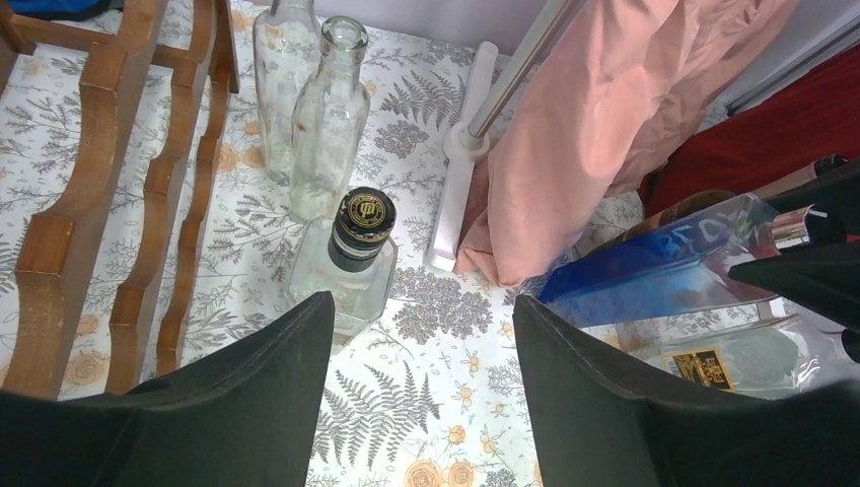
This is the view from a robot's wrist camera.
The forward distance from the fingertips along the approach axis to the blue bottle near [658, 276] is fourteen centimetres.
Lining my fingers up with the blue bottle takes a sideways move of nineteen centimetres to the right.
